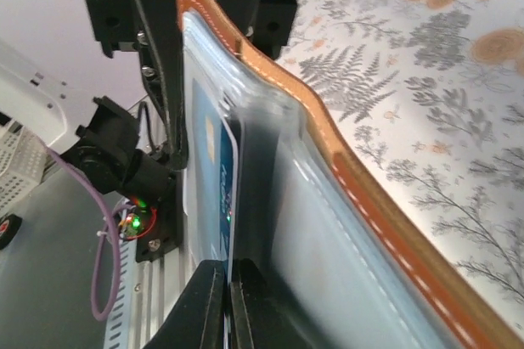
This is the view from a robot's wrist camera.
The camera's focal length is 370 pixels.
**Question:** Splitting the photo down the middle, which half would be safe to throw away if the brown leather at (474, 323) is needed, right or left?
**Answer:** Left

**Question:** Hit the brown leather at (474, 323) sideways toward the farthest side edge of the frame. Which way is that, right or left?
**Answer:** Left

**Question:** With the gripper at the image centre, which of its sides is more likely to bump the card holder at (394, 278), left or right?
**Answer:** Right

